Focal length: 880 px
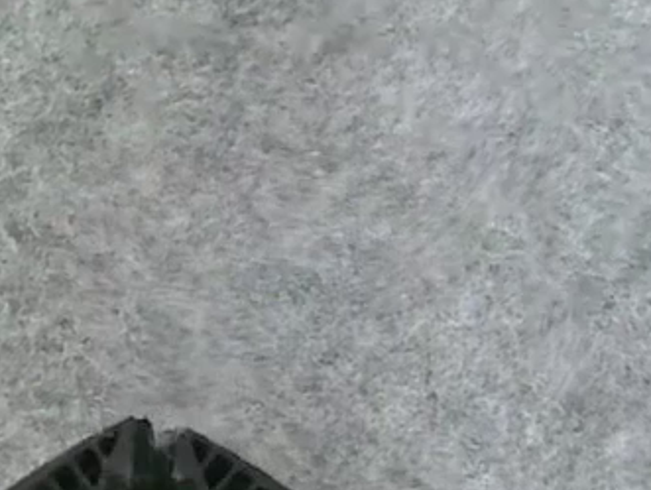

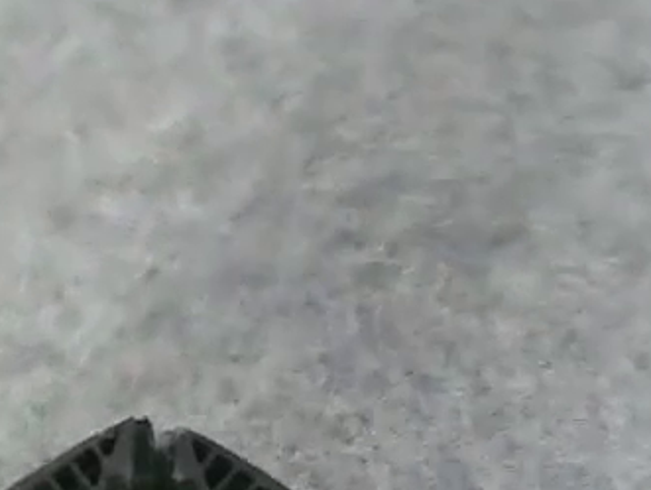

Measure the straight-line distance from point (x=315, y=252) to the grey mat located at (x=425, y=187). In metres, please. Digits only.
0.033

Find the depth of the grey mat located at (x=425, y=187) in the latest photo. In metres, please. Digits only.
0.238

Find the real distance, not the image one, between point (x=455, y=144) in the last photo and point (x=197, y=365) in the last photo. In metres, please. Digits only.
0.089

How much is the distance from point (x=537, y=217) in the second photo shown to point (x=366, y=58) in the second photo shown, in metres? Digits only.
0.062

